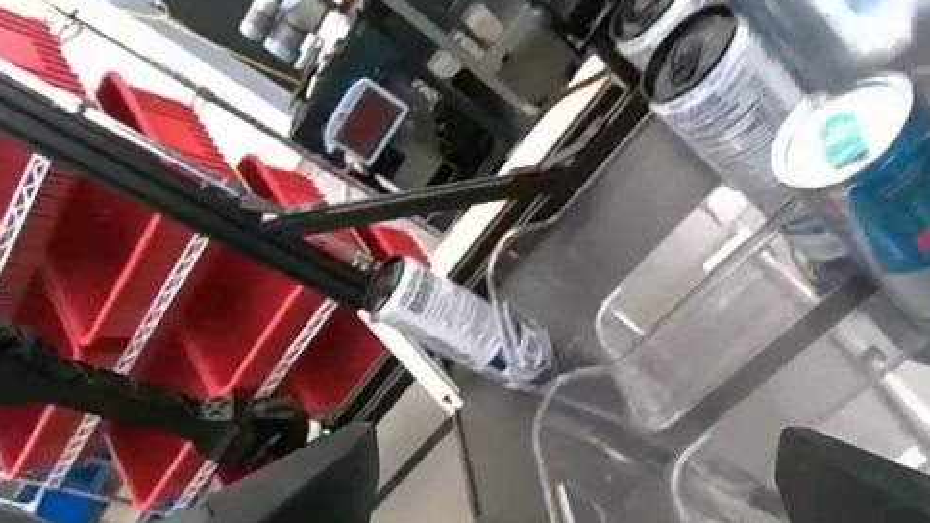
If a lamp at the camera lit two equally pale objects, which would get less light, the white can at 423,304 or the blue-tabbed can at 867,158?
Answer: The white can.
Suppose a detector swapped the horizontal pixel positions of the white can at 423,304 and the silver can at 721,91, with x growing rightward. Would the x-value it gives the silver can at 721,91 be too large or too small?
Answer: Too small.
The arm nudges the white can at 423,304 directly toward the silver can at 721,91. In which image direction does the white can at 423,304 move, right or left?
Answer: Right.
If someone viewed this photo upside down, would the silver can at 721,91 look higher than the white can at 423,304 to them?
Answer: No.
Pulled directly away from the camera, would the silver can at 721,91 lead the way ahead of the white can at 423,304?
Answer: No.
